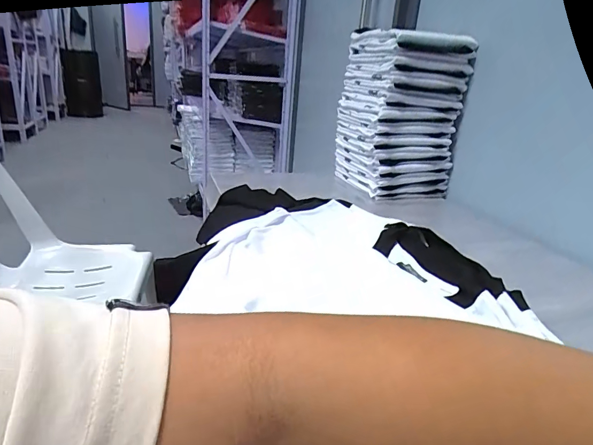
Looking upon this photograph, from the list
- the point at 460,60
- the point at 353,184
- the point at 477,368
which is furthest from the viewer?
the point at 353,184

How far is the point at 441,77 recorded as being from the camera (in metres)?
1.027

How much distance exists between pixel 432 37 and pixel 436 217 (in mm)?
448

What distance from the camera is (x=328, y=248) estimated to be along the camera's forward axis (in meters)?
0.707

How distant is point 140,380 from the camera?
14.1 centimetres

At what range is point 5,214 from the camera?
1.096m

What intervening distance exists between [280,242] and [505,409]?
51.2cm

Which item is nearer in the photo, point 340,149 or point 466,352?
point 466,352

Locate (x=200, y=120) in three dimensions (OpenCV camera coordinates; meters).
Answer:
(-0.603, -0.643, 2.538)

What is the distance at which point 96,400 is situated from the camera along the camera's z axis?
5.21 inches

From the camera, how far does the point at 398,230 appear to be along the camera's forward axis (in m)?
0.646

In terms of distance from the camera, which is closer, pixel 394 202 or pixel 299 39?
pixel 394 202

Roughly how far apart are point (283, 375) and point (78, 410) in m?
0.069

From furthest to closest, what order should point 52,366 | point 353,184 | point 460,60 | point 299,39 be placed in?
1. point 299,39
2. point 353,184
3. point 460,60
4. point 52,366

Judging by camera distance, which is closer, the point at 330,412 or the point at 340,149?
the point at 330,412

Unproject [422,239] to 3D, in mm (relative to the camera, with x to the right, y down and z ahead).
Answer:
(196, 26, 627)

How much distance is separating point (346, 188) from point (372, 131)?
243 millimetres

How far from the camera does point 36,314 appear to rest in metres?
0.148

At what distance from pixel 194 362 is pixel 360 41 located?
1.121 metres

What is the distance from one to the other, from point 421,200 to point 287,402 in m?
1.012

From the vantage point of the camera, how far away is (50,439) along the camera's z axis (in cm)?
12.2

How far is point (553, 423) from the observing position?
15.2 cm

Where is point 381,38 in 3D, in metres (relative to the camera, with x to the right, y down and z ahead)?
(0.220, -0.476, 1.044)
